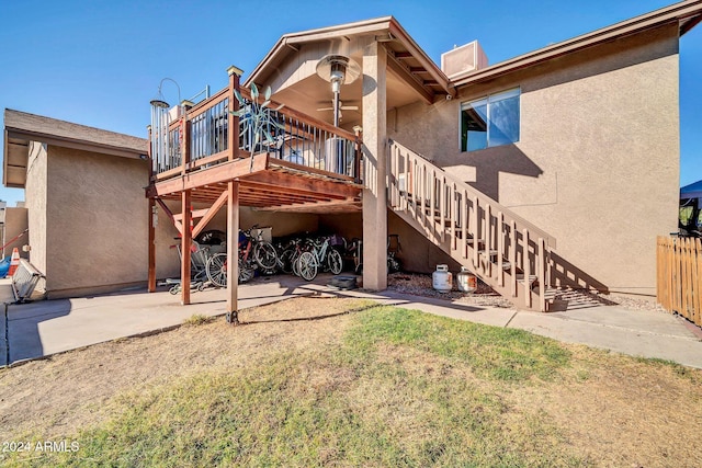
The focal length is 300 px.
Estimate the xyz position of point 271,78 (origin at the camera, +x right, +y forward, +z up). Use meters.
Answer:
(-2.16, 8.05, 4.23)

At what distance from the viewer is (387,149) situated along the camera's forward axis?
599 cm

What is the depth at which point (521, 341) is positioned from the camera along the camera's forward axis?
10.7 feet

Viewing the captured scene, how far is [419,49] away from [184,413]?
274 inches

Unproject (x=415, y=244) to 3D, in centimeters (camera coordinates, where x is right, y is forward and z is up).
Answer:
(178, 821, -30)

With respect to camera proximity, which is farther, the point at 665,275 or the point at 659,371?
the point at 665,275

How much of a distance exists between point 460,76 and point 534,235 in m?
4.39

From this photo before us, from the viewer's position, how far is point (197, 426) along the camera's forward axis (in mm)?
1886

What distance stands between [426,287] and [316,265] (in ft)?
9.26

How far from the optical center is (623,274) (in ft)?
17.4

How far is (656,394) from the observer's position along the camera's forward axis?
88.4 inches

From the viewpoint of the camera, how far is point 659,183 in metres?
5.00

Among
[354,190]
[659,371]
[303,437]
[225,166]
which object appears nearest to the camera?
[303,437]

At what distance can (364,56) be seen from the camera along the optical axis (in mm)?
5969

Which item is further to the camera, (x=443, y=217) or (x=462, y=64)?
(x=462, y=64)

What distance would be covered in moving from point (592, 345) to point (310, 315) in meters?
3.40

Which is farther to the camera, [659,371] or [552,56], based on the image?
[552,56]

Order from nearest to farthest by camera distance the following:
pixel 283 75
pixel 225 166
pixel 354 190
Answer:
pixel 225 166 < pixel 354 190 < pixel 283 75

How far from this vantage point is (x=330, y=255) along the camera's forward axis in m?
8.41

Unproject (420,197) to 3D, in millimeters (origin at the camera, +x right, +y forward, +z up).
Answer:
(1353, 5758, 703)

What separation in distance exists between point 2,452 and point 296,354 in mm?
1945

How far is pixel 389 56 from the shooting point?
622 cm

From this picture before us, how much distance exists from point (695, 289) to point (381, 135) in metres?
5.10
